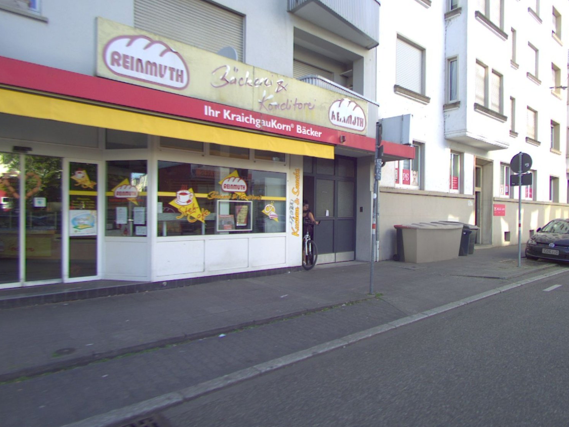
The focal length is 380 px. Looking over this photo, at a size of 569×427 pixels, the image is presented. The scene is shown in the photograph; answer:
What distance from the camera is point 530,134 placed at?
19.0m

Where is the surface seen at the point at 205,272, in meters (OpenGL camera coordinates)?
(-1.59, -1.14, -7.69)

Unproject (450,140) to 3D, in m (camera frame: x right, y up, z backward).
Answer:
(6.17, 2.59, -14.03)

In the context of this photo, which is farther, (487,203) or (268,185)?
(487,203)

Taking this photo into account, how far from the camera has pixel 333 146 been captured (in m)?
10.1

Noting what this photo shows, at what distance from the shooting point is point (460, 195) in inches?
569

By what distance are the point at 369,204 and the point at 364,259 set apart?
5.07 ft

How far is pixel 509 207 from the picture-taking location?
1754 cm

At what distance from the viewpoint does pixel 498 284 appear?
8.06 m

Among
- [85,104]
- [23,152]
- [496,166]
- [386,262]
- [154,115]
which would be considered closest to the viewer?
[85,104]

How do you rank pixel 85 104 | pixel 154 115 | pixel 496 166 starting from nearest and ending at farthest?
pixel 85 104
pixel 154 115
pixel 496 166

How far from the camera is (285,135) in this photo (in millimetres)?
7540

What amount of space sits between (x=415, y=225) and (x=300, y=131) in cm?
515

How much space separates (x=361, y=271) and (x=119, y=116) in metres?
6.13

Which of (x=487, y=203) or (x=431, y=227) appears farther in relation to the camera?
(x=487, y=203)

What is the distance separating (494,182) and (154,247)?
49.4 feet

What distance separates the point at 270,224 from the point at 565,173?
2278 centimetres

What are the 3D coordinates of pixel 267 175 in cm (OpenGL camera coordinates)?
(-44, 94, -987)

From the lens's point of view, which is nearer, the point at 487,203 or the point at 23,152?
the point at 23,152

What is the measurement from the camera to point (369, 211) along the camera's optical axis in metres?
11.1

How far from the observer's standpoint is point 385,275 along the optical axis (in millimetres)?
8705

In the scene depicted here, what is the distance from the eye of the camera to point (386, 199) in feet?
37.7

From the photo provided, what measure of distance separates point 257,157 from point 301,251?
280cm
